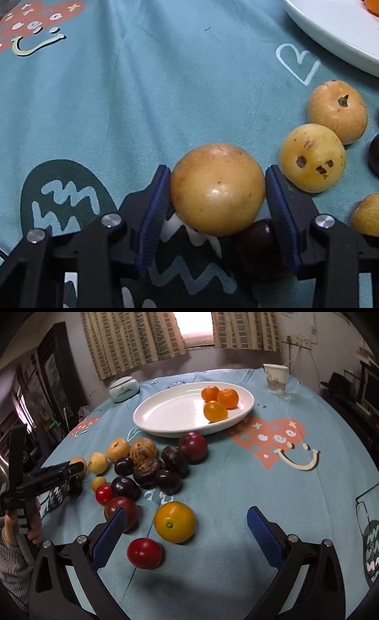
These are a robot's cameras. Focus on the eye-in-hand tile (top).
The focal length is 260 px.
[request] Depth estimate for the yellow fruit @ (217, 189), please. In inches, please. Format: JSON
[reply] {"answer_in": 4.4}
[request] Which is closest to the camera between pixel (119, 70) and pixel (161, 210)? Format: JSON
[reply] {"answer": "pixel (161, 210)"}
[request] What distance is pixel (128, 114) from the camera at? In inches, please. Format: JSON
[reply] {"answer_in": 7.1}
[request] Figure out the depth difference between the table @ (131, 71) and the closer pixel (93, 151)
In inches, please. Format: JSON
[reply] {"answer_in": 1.6}
[request] Next: pixel (167, 106) or pixel (296, 159), which is closer to the camera? Format: JSON
[reply] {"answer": "pixel (296, 159)"}
[request] What's the depth to pixel (350, 189)? In inches, please. Format: JSON
[reply] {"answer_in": 5.6}
[request] How long would a straight line from the yellow fruit @ (217, 189) to the table @ (131, 71) be? In inches, please. Format: JSON
[reply] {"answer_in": 5.4}
[request] Not the pixel distance, the real one: how far is pixel (119, 70) from pixel (167, 106)? In inches, please. Format: JSON
[reply] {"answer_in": 2.4}
